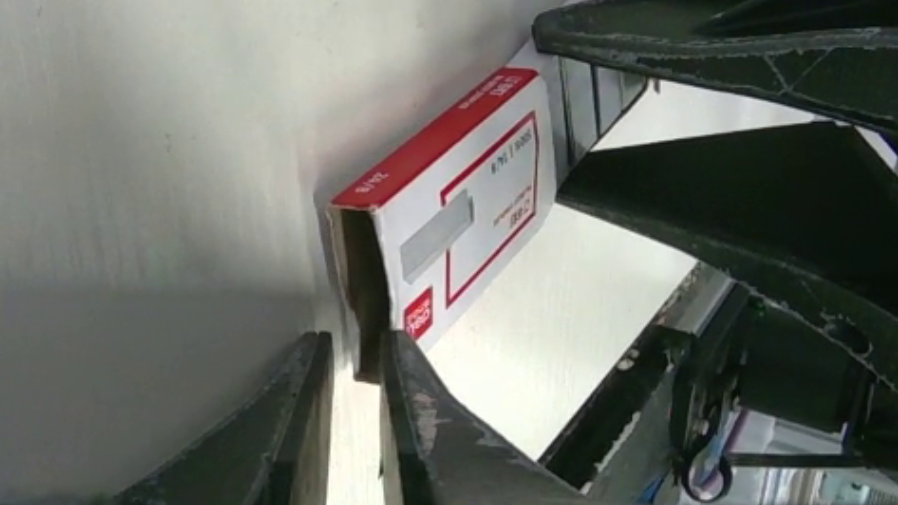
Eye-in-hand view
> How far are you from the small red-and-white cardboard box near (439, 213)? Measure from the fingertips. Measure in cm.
3.0 cm
